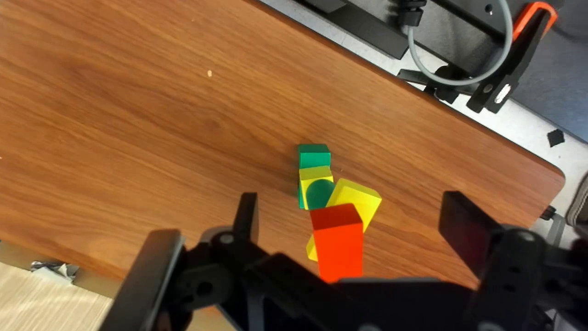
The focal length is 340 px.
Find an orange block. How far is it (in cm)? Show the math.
Pixel: (337, 225)
Opposite edges: (315, 246), (363, 239)
Size in pixels = sqrt((363 - 315)**2 + (246 - 239)**2) = 49 px
True size ~ 2.9 cm
Distance from the camera = focal length * true size / size in pixels = 340 * 2.9 / 49 = 20.1 cm
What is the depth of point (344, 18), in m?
0.32
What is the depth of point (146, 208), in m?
0.37
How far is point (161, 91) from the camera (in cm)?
32.7
